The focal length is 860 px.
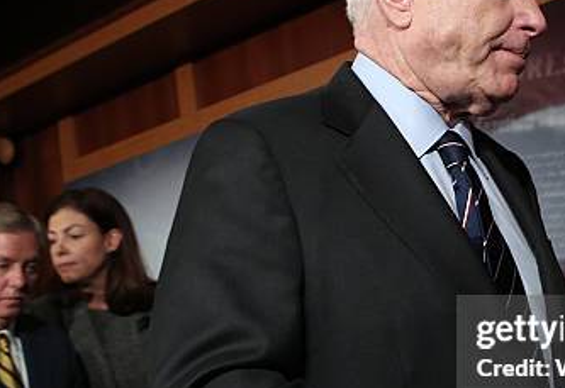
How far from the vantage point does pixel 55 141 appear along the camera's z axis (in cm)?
537

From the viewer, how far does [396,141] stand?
1122 millimetres

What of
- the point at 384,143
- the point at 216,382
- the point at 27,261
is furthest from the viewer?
the point at 27,261

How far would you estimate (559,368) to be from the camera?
112 centimetres

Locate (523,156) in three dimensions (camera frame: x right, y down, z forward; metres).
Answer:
(0.93, -0.15, 3.24)

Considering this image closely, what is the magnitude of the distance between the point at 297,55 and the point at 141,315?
1.60m

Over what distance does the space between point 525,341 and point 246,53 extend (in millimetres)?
3427

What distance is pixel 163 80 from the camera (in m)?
4.75

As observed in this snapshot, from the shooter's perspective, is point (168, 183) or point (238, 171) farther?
point (168, 183)

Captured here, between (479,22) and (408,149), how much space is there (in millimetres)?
203

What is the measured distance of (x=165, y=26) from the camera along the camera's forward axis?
421 cm

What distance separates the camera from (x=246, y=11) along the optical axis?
13.5ft

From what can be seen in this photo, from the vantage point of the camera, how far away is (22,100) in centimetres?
500

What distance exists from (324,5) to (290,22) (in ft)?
0.70

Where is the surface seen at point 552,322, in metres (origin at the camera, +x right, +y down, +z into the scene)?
(0.37, 0.18, 1.14)

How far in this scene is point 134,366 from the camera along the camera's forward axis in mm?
3007

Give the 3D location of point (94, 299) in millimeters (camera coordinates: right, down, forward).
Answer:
(-690, 389, 3219)

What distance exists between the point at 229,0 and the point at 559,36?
5.11ft

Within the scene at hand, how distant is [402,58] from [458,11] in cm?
11

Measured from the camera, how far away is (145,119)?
4818 millimetres

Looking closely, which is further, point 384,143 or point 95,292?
point 95,292

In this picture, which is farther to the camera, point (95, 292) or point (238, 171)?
point (95, 292)

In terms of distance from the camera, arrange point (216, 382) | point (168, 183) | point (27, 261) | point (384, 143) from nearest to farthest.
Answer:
1. point (216, 382)
2. point (384, 143)
3. point (27, 261)
4. point (168, 183)
